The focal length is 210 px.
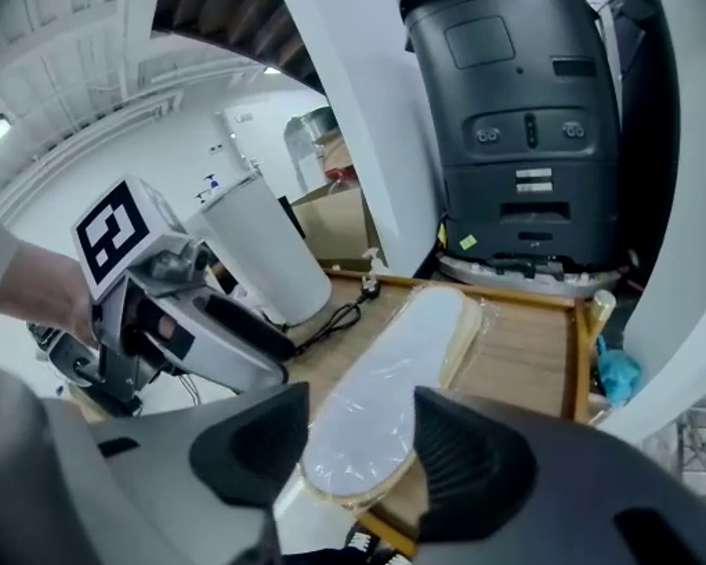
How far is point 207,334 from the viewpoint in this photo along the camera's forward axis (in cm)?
11.3

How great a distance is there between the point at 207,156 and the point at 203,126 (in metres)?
0.399

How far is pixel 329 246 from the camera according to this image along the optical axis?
2.724ft

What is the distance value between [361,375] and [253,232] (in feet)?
0.812

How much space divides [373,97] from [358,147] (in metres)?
0.163

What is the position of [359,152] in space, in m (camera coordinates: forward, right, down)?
(0.553, 0.016, -0.379)

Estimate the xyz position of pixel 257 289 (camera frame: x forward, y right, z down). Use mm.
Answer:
(336, -160, 11)

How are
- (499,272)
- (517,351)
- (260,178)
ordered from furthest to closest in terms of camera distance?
(499,272), (260,178), (517,351)

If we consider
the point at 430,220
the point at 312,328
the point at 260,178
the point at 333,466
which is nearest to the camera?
the point at 333,466

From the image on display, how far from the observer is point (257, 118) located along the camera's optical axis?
88.04 inches

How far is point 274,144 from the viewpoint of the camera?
8.060 ft

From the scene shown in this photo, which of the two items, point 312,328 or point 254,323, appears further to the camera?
point 312,328

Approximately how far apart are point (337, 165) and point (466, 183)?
76.8 centimetres

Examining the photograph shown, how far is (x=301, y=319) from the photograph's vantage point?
1.249 feet

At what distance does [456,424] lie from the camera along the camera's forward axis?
58 millimetres

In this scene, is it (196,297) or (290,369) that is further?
(290,369)

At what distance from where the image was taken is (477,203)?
535mm

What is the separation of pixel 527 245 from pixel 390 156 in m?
0.490

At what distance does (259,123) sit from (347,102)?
8.873 ft

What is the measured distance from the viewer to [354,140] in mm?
536

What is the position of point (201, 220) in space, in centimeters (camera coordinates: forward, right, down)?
(24.8, -20.8, -8.5)

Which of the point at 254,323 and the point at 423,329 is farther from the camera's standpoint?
the point at 423,329

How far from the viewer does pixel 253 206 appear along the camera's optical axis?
283 millimetres
